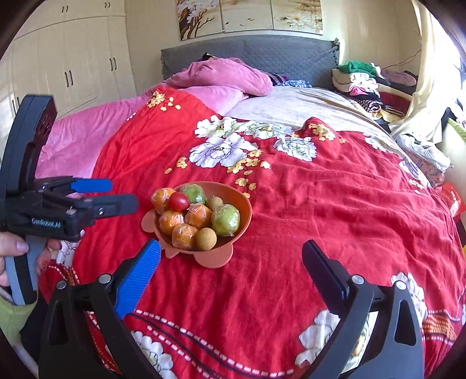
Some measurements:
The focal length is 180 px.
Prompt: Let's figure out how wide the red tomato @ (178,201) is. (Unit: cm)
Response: Approx. 3.2 cm.

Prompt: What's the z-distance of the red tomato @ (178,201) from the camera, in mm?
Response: Approx. 247 mm.

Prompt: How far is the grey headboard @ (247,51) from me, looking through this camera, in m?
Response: Approx. 1.520 m.

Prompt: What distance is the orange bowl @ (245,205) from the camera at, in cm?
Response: Approx. 25.8 cm.

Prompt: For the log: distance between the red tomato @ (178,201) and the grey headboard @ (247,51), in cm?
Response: Approx. 204.1 cm.

